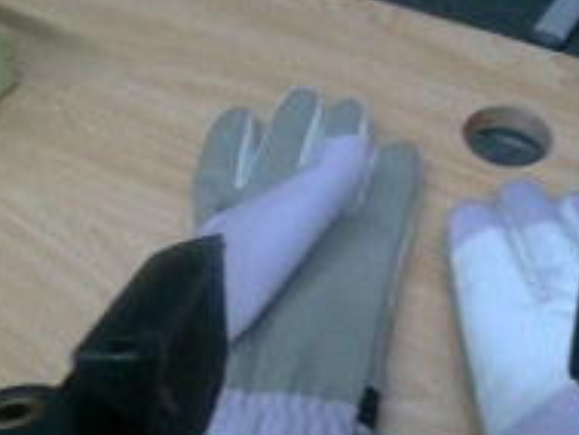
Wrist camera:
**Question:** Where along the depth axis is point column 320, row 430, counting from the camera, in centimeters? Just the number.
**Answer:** 24.3

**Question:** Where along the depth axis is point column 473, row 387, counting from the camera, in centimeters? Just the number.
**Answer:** 27.8

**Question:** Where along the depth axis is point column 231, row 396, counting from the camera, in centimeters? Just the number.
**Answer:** 25.7

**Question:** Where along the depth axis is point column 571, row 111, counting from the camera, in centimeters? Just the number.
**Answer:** 38.1

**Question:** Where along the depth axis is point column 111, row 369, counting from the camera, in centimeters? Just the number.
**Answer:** 6.8

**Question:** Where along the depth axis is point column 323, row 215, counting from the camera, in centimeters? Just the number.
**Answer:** 28.8

